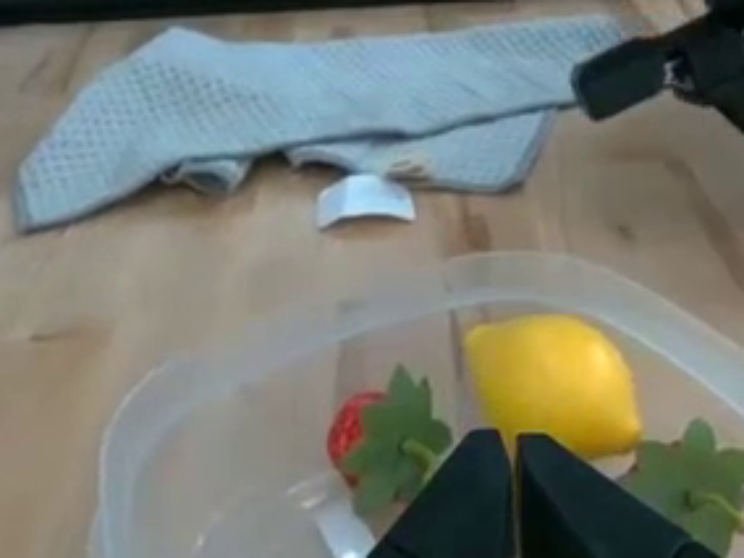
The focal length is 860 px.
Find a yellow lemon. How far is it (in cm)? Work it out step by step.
Pixel: (548, 368)
Endpoints: (477, 401), (632, 375)
Size in the image = √((632 - 477)² + (401 - 375)²) = 157 px
True size ≈ 4.5 cm
Depth = focal length · true size / size in the image = 860 · 4.5 / 157 = 24.6 cm
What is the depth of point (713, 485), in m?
0.210
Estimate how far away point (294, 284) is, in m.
0.362
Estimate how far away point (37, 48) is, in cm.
61.8
